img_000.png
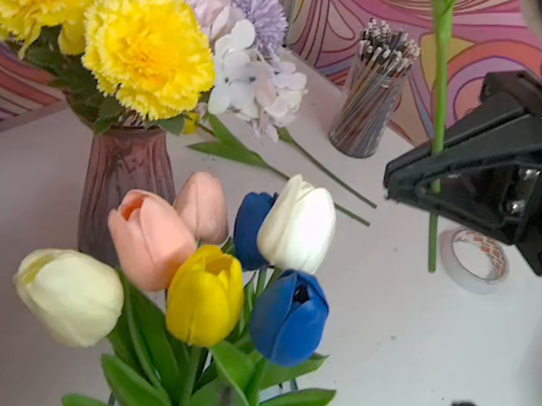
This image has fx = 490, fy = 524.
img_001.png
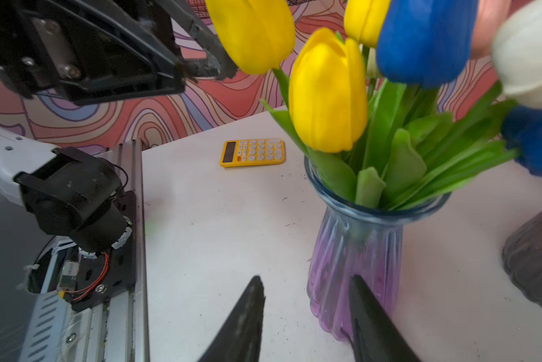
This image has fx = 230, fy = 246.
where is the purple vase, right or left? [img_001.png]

right

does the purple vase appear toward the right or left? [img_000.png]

left

